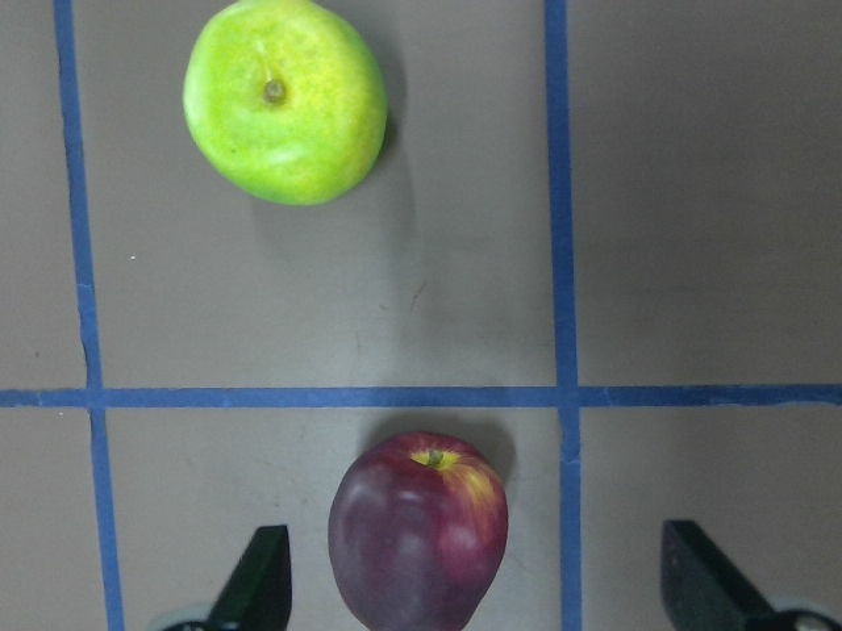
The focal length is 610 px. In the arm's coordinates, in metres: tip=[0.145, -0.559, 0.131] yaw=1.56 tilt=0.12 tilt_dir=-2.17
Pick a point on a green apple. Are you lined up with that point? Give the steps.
Green apple: at (284, 91)
Spot straight below the gripper: (480, 421)
Gap right in the picture ≈ -0.070 m
Gap up in the picture ≈ 0.140 m
Picture right, in the arm's axes = (cos(yaw), sin(yaw)) = (cos(1.56), sin(1.56)) = (0.011, 1.000)
Picture up, in the arm's axes = (-sin(yaw), cos(yaw)) = (-1.000, 0.011)
Move = gap right × picture right + gap up × picture up = -0.070 × (0.011, 1.000) + 0.140 × (-1.000, 0.011) = (-0.141, -0.068) m
Target = tip + move = (0.145, -0.559) + (-0.141, -0.068) = (0.004, -0.627) m
Length of the move = √((-0.141)² + (-0.068)²) = 0.157 m
Lined up (within 0.02 m)? 0.157 ≥ 0.02, so no
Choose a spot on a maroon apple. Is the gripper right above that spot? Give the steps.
Maroon apple: at (419, 513)
Spot straight below the gripper: (480, 421)
Gap right in the picture ≈ -0.024 m
Gap up in the picture ≈ -0.022 m
Picture right, in the arm's axes = (cos(yaw), sin(yaw)) = (cos(1.56), sin(1.56)) = (0.011, 1.000)
Picture up, in the arm's axes = (-sin(yaw), cos(yaw)) = (-1.000, 0.011)
Move = gap right × picture right + gap up × picture up = -0.024 × (0.011, 1.000) + (-0.022) × (-1.000, 0.011) = (0.022, -0.024) m
Target = tip + move = (0.145, -0.559) + (0.022, -0.024) = (0.167, -0.583) m
Length of the move = √(0.022² + (-0.024)²) = 0.033 m
Lined up (within 0.02 m)? 0.033 ≥ 0.02, so no
